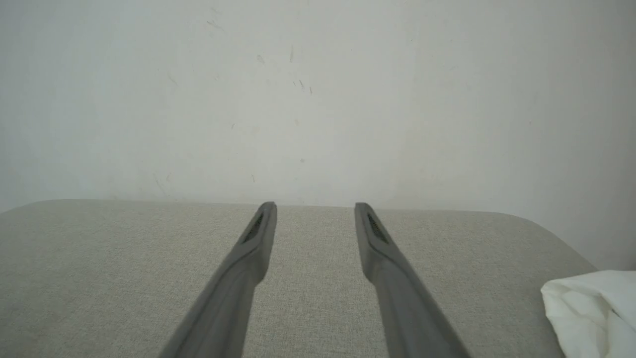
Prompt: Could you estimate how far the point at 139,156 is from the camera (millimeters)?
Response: Approx. 616 millimeters

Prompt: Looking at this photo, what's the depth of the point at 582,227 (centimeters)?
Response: Approx. 54.0 centimeters

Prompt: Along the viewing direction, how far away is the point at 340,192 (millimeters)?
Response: Approx. 585 millimeters

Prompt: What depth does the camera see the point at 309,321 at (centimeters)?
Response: Approx. 22.9 centimeters

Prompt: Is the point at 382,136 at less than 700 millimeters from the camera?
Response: Yes

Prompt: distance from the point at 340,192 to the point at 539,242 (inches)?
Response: Approx. 14.3 inches

